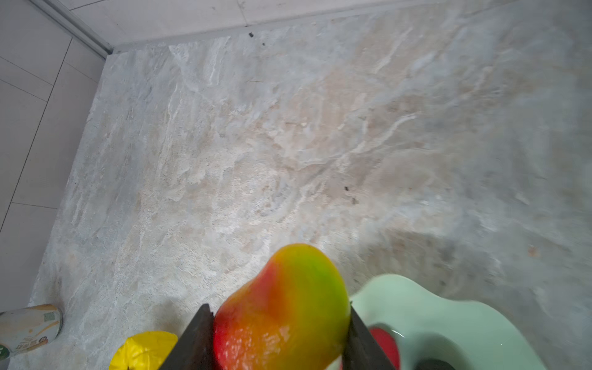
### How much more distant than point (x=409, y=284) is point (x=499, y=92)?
5.7 cm.

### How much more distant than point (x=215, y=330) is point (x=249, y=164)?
24.5 cm.

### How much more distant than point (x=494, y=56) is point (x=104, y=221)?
14.5 cm.

